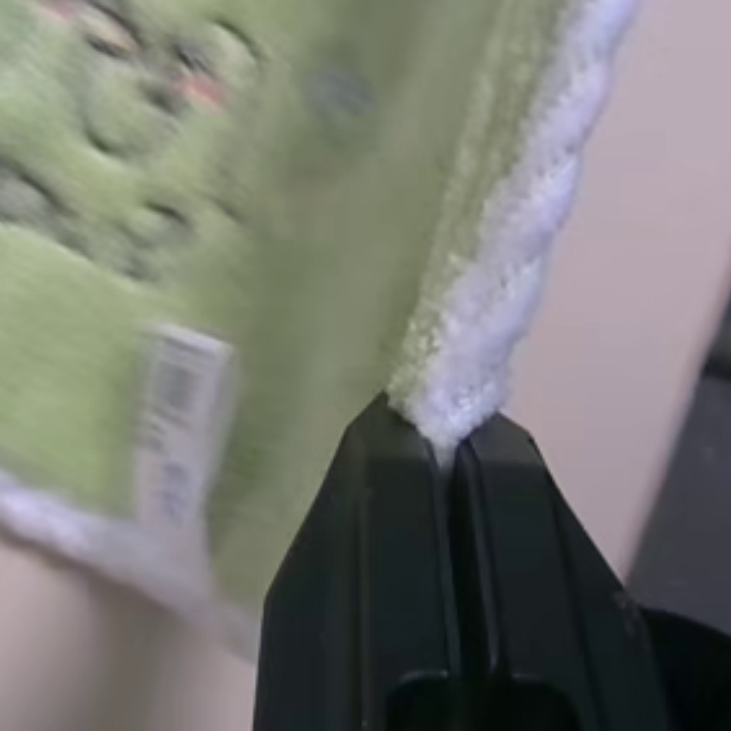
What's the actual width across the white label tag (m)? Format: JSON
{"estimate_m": 0.015}

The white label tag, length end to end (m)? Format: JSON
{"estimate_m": 0.039}

